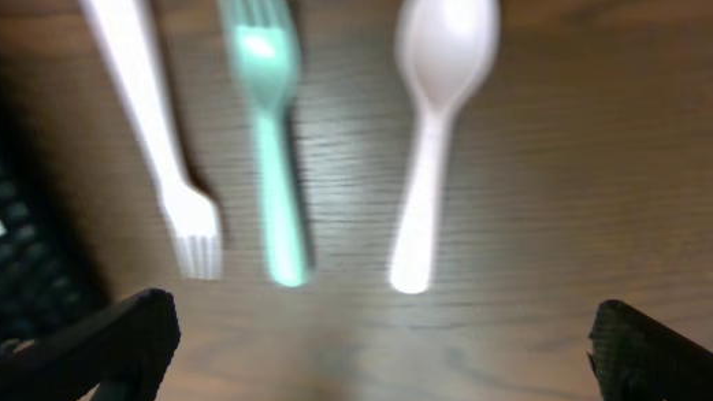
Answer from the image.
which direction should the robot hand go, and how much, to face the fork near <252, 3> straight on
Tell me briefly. About 2.0 inches to the left and 2.3 inches up.
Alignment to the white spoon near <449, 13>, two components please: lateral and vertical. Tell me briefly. The move is 1.0 inches to the right and 2.2 inches up.
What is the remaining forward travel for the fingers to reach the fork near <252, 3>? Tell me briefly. I'd say 4.3 inches.
